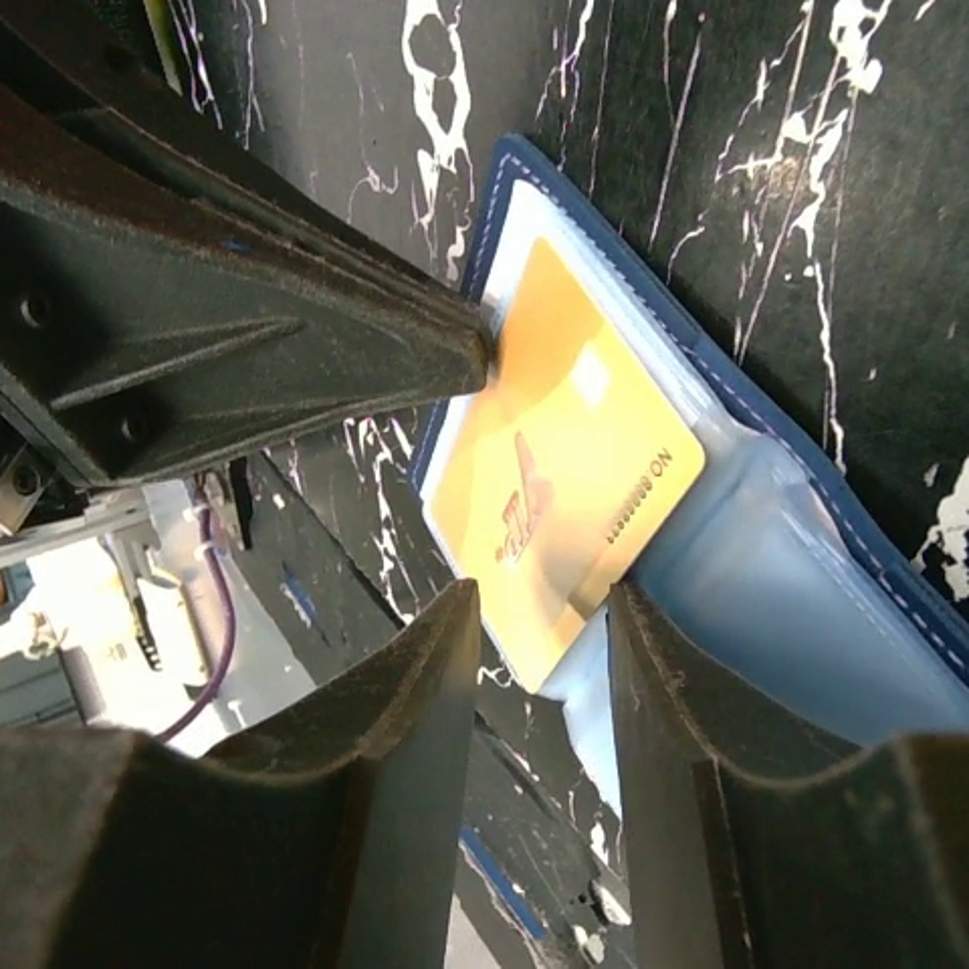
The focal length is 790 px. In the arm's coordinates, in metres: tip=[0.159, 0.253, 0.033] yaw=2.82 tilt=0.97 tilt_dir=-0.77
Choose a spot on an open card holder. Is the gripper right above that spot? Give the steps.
Open card holder: at (812, 546)
Going straight down, the gripper lands at: (577, 582)
Gap right in the picture ≈ 0.045 m
Gap up in the picture ≈ 0.029 m
Picture right, in the arm's axes = (cos(yaw), sin(yaw)) = (cos(2.82), sin(2.82)) = (-0.949, 0.316)
Picture up, in the arm's axes = (-sin(yaw), cos(yaw)) = (-0.316, -0.949)
Move = gap right · picture right + gap up · picture up = 0.045 · (-0.949, 0.316) + 0.029 · (-0.316, -0.949) = (-0.052, -0.013) m
New position = tip + move = (0.159, 0.253) + (-0.052, -0.013) = (0.107, 0.240) m
Length of the move = √((-0.052)² + (-0.013)²) = 0.054 m
Lined up (within 0.02 m)? 0.054 ≥ 0.02, so no
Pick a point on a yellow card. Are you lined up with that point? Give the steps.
Yellow card: at (550, 485)
Going straight down, the gripper lands at: (577, 582)
Gap right in the picture ≈ -0.011 m
Gap up in the picture ≈ 0.016 m
Picture right, in the arm's axes = (cos(yaw), sin(yaw)) = (cos(2.82), sin(2.82)) = (-0.949, 0.316)
Picture up, in the arm's axes = (-sin(yaw), cos(yaw)) = (-0.316, -0.949)
Move = gap right · picture right + gap up · picture up = -0.011 · (-0.949, 0.316) + 0.016 · (-0.316, -0.949) = (0.005, -0.019) m
New position = tip + move = (0.159, 0.253) + (0.005, -0.019) = (0.164, 0.234) m
Length of the move = √(0.005² + (-0.019)²) = 0.01965 m
Lined up (within 0.02 m)? 0.01965 < 0.02, so yes
